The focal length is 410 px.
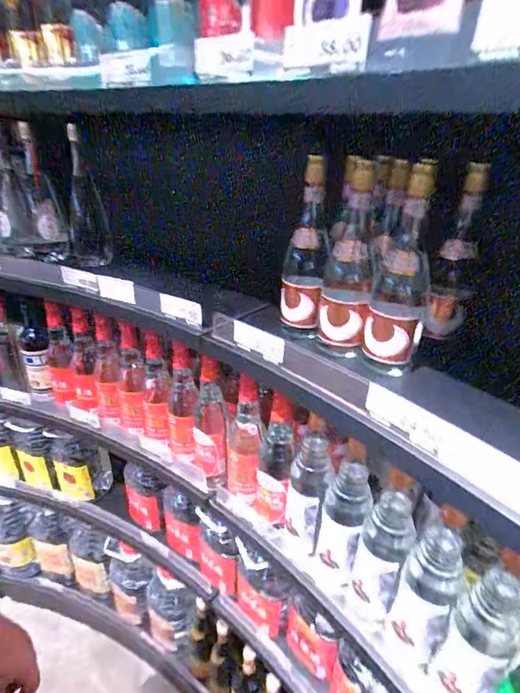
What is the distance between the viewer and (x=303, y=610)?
75.8 centimetres

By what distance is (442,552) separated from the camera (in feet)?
1.555

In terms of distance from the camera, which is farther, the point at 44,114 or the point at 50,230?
the point at 50,230

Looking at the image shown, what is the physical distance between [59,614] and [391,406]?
4.434 feet

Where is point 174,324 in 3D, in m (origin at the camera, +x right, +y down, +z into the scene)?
(-0.141, -0.035, 0.671)

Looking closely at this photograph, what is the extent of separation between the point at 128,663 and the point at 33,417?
2.551ft

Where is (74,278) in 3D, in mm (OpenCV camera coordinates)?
(-342, -127, 756)

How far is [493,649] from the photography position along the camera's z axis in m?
0.431

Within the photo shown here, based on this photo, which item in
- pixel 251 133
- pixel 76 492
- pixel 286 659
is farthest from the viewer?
pixel 76 492

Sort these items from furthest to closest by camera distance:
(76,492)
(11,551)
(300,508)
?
1. (11,551)
2. (76,492)
3. (300,508)

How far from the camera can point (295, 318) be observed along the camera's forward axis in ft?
2.004

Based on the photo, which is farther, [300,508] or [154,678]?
[154,678]

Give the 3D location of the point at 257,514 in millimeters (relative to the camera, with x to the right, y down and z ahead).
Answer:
(-4, 290, 706)

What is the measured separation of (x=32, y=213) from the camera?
88.3 cm

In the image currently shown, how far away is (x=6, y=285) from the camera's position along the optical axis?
859 millimetres

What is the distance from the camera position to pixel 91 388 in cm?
88.9

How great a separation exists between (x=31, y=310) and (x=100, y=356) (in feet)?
0.592

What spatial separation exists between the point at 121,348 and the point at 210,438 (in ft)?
0.860

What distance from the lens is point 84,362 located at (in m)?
0.900

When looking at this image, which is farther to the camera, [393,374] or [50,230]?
[50,230]

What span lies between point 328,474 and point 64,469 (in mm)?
792

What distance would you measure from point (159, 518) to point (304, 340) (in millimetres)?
644

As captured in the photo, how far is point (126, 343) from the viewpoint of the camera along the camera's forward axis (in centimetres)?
80.8
